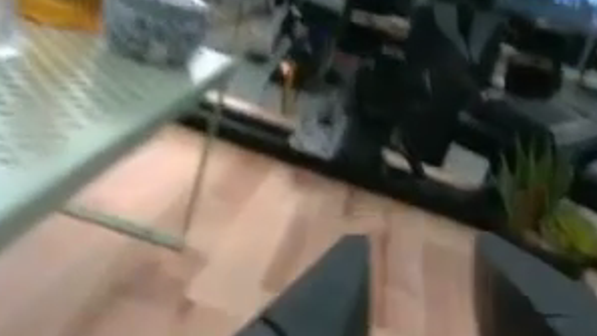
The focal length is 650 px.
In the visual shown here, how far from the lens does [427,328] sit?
1.367 feet

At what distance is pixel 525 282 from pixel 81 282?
322 millimetres

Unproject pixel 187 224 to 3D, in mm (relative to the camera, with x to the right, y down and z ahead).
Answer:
(-73, 37, 447)

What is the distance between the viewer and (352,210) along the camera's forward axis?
1.752 feet

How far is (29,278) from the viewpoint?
0.357 m

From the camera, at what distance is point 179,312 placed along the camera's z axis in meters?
0.367

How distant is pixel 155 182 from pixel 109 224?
69 millimetres

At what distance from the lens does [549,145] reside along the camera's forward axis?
1.885ft

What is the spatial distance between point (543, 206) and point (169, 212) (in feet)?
1.092

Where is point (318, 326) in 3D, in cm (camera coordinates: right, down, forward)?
(0.2, 1.8, 7.3)

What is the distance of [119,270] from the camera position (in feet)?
1.260

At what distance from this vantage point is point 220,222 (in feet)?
1.515

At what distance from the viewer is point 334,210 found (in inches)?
20.71

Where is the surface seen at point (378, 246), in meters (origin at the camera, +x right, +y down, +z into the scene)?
(0.062, 0.059, 0.491)

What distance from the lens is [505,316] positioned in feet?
0.282

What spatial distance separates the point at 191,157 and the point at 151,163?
0.120 feet
